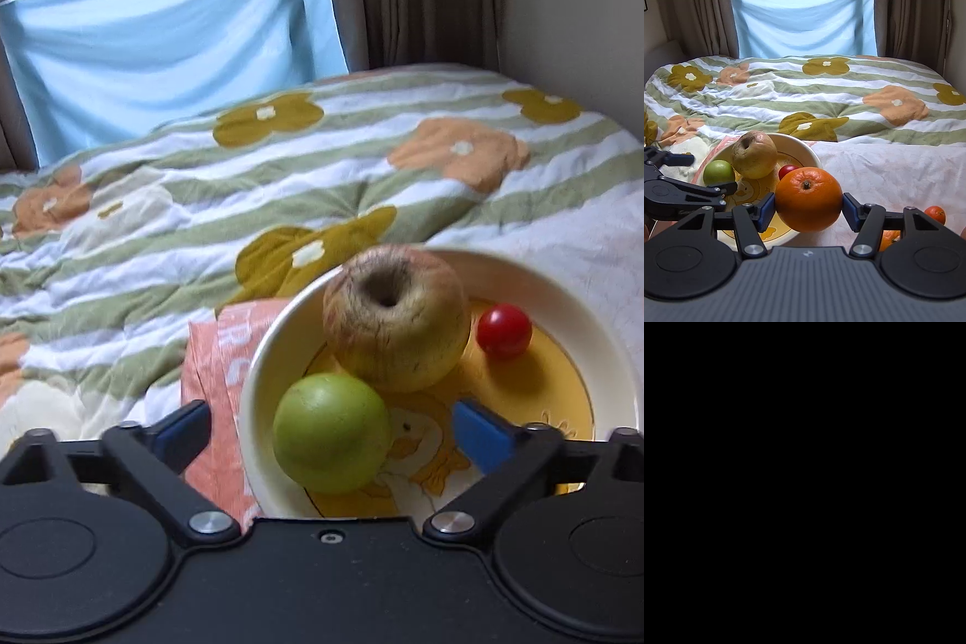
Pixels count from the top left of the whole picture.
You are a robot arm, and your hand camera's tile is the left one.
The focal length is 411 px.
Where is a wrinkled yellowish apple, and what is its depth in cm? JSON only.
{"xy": [395, 314], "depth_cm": 17.6}
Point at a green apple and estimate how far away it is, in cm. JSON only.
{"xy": [333, 433], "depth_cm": 14.7}
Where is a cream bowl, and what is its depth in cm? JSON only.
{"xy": [622, 369], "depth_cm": 17.1}
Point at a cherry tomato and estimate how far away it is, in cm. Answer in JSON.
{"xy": [504, 331], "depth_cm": 20.5}
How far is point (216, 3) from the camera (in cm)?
101.1
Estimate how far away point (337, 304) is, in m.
0.190
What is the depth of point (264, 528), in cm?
6.2
